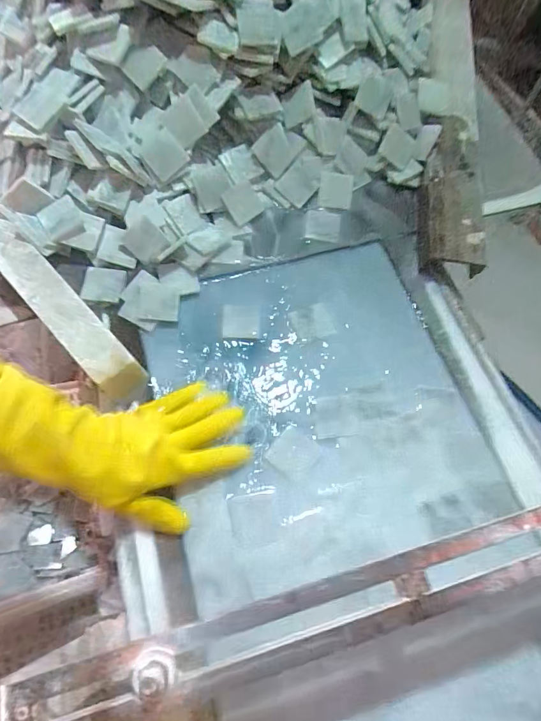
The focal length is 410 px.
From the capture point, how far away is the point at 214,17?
46.3 centimetres

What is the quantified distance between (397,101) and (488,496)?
515 mm

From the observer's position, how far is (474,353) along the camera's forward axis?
0.527 metres

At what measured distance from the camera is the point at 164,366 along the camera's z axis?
525 millimetres

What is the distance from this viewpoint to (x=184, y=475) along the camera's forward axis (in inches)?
17.18

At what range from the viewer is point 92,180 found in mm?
530

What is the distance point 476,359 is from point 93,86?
59.3 centimetres

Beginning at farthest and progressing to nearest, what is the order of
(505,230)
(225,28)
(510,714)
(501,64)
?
(505,230) > (501,64) > (225,28) > (510,714)

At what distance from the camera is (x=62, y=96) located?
0.496 m

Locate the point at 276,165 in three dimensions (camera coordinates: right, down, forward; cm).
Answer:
(0.9, -28.8, 60.3)

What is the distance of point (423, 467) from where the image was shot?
46.1 cm

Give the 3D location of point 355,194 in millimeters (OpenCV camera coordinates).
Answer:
(125, -244, 601)

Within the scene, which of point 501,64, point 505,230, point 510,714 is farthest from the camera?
point 505,230

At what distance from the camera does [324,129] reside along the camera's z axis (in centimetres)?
58.4

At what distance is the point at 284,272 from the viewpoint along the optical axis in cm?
59.2

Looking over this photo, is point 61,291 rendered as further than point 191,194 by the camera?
No

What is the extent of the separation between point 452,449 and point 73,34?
63.3 centimetres

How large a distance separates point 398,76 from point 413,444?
1.542 ft

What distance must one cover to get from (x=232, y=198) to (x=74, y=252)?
0.231 metres

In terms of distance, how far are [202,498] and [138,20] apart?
1.737ft

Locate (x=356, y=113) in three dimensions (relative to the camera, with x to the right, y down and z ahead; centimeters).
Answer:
(12.0, -34.2, 56.5)

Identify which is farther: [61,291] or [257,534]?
[61,291]

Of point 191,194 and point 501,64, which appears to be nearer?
point 191,194
